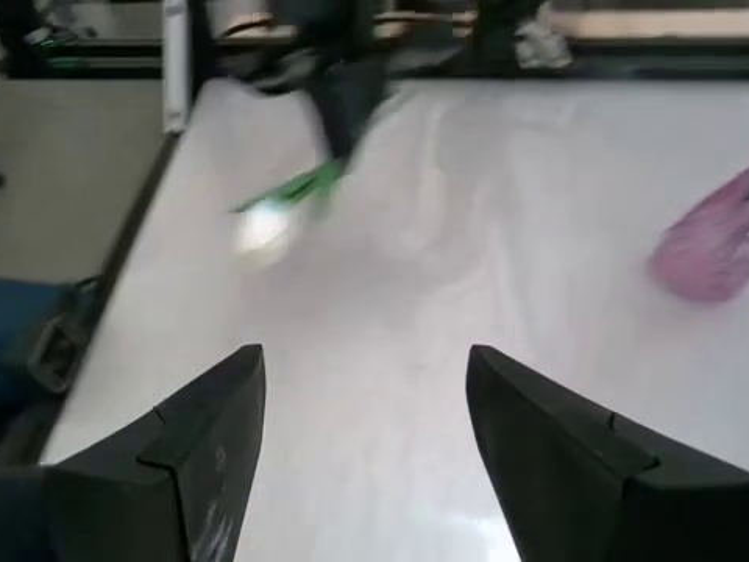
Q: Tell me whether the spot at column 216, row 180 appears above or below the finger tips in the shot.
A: above
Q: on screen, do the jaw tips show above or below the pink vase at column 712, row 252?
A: below
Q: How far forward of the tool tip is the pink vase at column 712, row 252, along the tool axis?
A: approx. 26.4 cm
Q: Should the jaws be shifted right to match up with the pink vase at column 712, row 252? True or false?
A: true
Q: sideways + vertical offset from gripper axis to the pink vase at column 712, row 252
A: 28.3 cm to the right, 5.4 cm down
